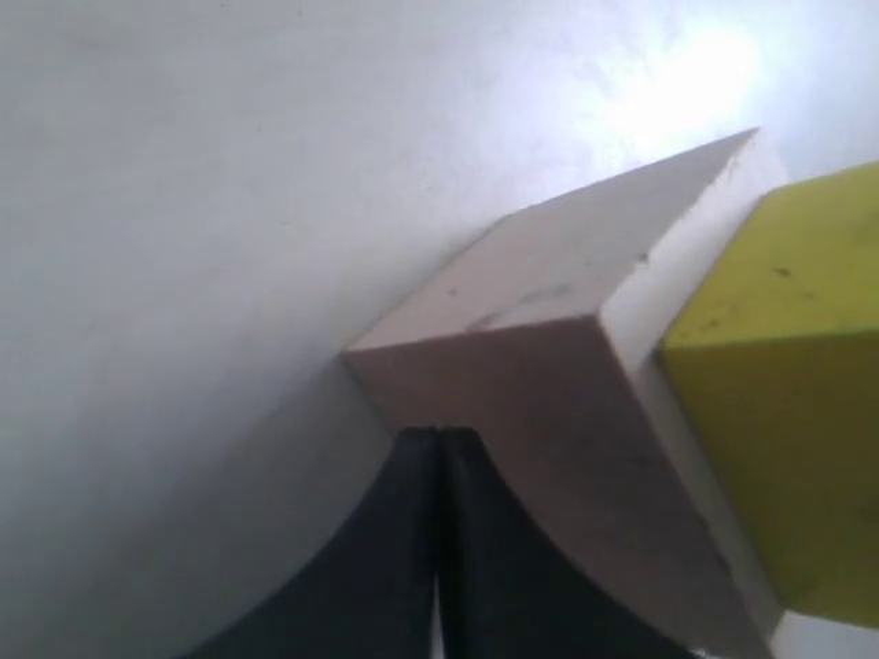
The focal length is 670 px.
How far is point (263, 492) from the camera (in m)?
0.15
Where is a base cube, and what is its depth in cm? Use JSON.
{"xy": [550, 372], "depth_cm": 12.2}
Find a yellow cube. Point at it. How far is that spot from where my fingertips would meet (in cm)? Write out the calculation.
Where the fingertips would meet: at (446, 479), depth ≈ 12.0 cm
Yellow cube: at (783, 413), depth ≈ 10.5 cm
Ahead = object depth - fingertip depth = 10.5 - 12.0 = -1.5 cm
Right of the fingertips ≈ 5.2 cm
Down from the fingertips ≈ -1.4 cm
Straight-line distance = √(ahead² + right² + down²) = √((-1.5)² + 5.2² + (-1.4)²) = 5.6 cm
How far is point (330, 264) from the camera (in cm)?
17.3
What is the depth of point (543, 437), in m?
0.13
